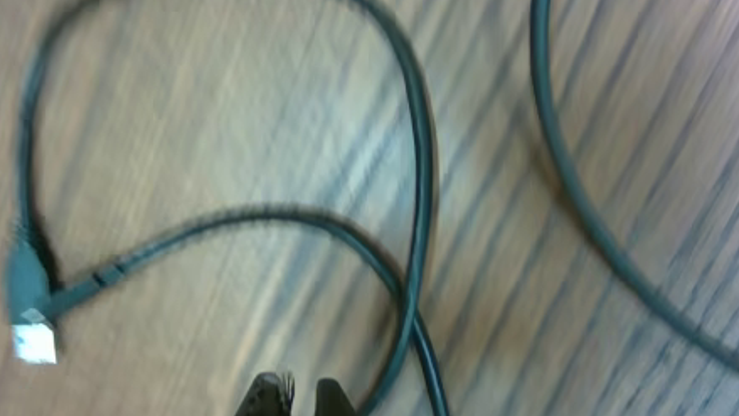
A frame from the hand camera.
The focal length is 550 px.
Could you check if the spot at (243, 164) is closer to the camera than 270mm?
Yes.

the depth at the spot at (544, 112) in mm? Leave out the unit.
147

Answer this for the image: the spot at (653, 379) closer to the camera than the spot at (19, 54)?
Yes.

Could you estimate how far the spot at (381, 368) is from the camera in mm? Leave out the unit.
161

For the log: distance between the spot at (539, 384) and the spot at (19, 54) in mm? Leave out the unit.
196

